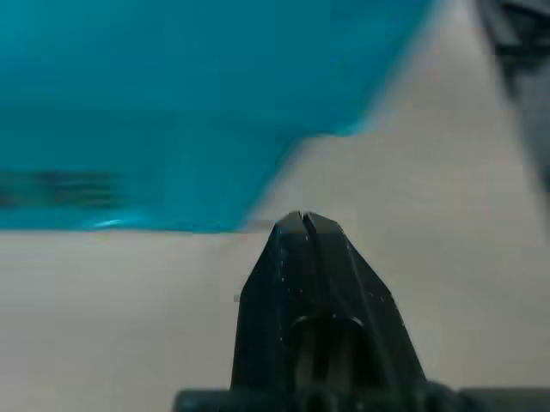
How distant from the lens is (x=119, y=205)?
0.351 feet

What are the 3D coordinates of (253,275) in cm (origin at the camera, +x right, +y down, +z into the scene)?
(-0.5, 1.5, 7.4)

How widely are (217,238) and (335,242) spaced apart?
46 millimetres

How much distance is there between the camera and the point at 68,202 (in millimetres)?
104

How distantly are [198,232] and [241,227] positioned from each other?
0.54 inches

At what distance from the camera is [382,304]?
64 mm

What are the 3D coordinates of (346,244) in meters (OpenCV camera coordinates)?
(0.016, 0.008, 0.074)

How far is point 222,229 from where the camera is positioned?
0.358ft

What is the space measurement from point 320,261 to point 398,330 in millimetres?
19

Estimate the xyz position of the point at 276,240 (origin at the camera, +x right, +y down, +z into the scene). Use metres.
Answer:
(0.000, 0.007, 0.076)

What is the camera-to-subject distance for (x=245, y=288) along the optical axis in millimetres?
73

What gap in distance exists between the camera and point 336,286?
6.3cm

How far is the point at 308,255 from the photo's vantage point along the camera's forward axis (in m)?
0.070

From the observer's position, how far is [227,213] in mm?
111

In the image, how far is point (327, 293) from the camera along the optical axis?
0.062 metres
